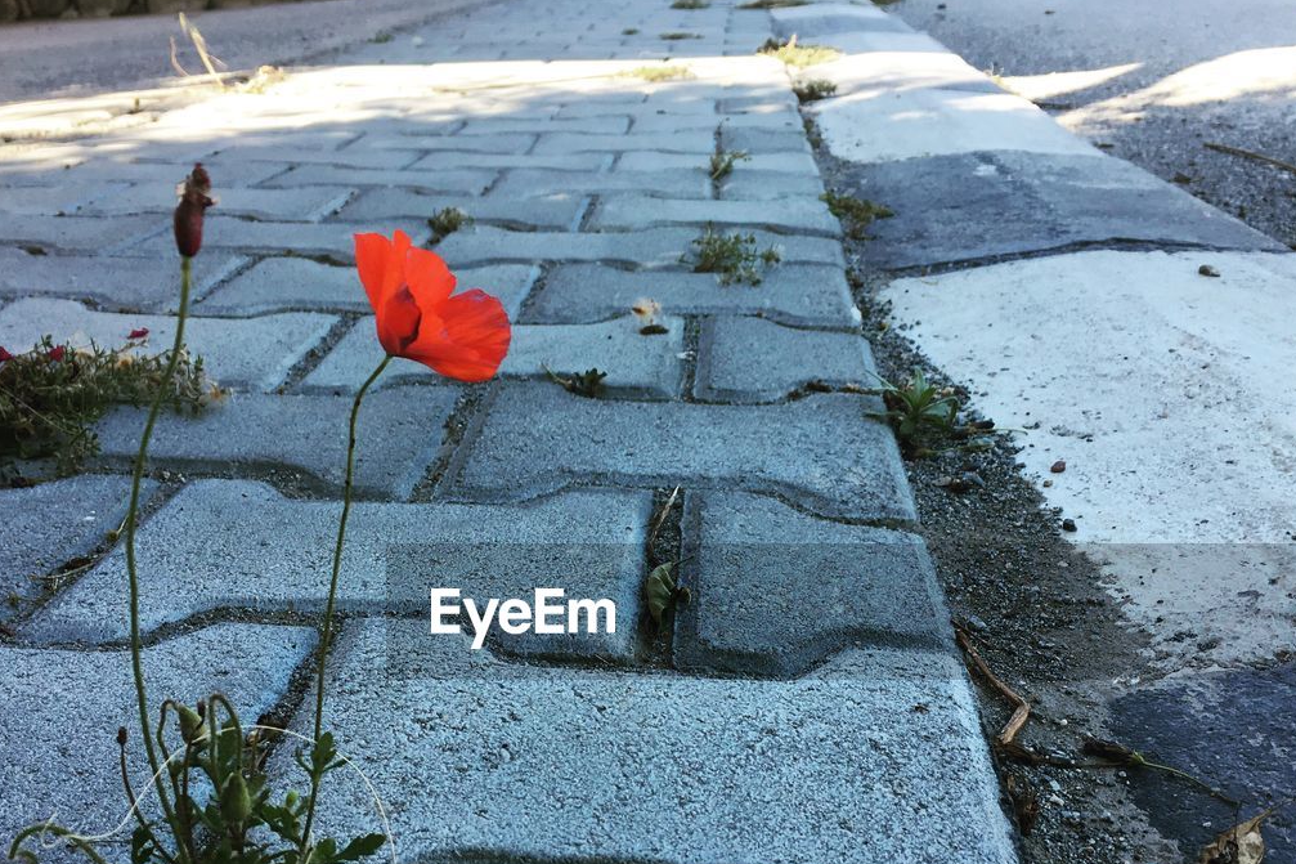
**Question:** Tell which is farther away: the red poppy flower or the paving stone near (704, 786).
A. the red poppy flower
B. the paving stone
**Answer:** B

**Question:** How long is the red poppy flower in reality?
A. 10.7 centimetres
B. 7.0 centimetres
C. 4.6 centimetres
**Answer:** C

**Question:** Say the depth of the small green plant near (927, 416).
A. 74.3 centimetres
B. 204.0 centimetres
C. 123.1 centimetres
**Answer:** A

